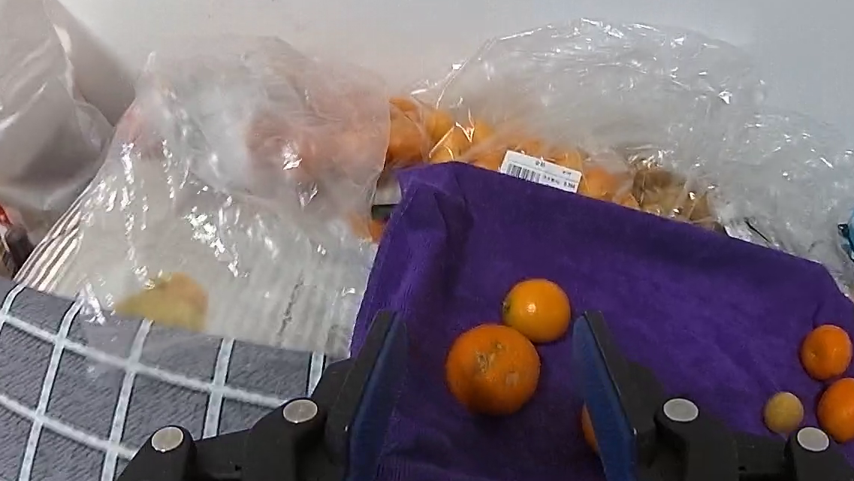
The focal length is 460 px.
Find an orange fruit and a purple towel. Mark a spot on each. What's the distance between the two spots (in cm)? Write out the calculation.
Orange fruit: at (490, 370), depth ≈ 18.2 cm
Purple towel: at (716, 312), depth ≈ 29.3 cm
Offset in the image plane ≈ 15.9 cm
Depth offset = 29.3 − 18.2 = 11.1 cm
Total distance = √(offset in the image plane² + depth offset²) = √(15.9² + 11.1²) = 19.4 cm
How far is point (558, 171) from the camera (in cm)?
32.9
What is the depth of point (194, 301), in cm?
19.1
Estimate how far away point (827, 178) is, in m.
0.383
